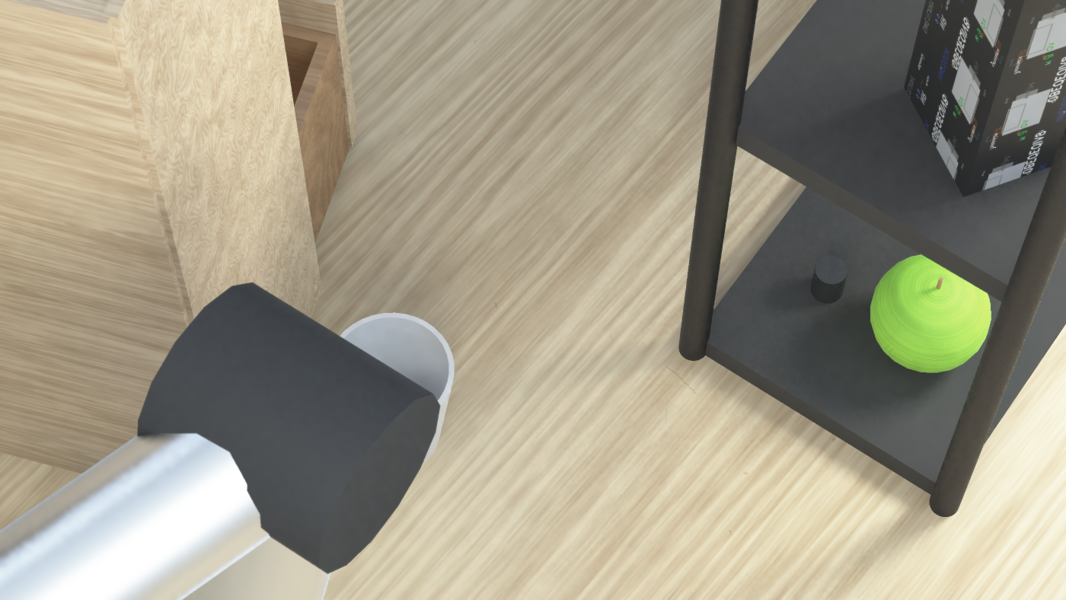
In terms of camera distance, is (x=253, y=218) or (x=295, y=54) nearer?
(x=253, y=218)

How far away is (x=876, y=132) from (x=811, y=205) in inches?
10.33

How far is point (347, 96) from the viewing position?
1514 mm

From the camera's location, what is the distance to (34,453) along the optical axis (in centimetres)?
146.2

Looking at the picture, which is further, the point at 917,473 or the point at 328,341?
the point at 917,473

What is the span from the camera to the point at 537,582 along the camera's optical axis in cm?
144.0

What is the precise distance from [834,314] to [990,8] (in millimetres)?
386

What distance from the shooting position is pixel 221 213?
4.094ft

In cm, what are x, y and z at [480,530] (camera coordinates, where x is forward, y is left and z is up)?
(145.5, 3.1, -13.3)

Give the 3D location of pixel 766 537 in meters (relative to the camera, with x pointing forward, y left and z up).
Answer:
(1.453, -0.135, -0.138)

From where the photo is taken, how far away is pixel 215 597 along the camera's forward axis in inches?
43.11

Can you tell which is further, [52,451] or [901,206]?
[52,451]

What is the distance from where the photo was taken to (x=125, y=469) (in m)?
1.04

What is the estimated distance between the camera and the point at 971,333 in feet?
4.72

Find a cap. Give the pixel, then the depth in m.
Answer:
(828, 279), 1.483 m

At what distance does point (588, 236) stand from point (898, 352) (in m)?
0.21

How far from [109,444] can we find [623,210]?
1.156 feet

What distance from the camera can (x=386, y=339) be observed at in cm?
144.1
